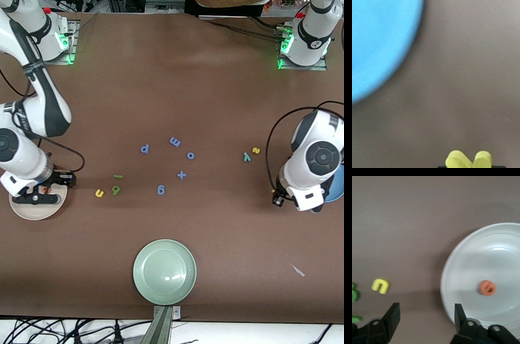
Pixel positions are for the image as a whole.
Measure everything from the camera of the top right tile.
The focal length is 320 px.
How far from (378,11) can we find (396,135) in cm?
10.3

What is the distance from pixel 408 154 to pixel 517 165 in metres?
0.092

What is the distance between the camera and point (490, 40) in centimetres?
24.4

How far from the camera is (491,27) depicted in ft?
0.795

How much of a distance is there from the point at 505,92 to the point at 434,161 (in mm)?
83

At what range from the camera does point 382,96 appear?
27.5 centimetres

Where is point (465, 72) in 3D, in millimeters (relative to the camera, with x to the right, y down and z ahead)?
(24, -9, 253)

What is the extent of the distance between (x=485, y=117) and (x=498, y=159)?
0.037 meters

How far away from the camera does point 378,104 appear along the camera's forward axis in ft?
0.909

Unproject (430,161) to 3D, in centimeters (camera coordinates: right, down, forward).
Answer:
(-0.4, 6.4, 27.3)

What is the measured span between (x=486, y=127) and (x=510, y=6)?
3.89 inches

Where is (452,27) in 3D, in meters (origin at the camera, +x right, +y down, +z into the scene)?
(0.013, -0.045, 0.251)

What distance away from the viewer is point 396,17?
0.253 meters

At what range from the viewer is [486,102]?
25.2 cm

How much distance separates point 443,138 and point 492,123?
0.043m

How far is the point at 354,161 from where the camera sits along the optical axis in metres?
0.291

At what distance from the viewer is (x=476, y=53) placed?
0.816 ft

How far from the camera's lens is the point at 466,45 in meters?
0.250
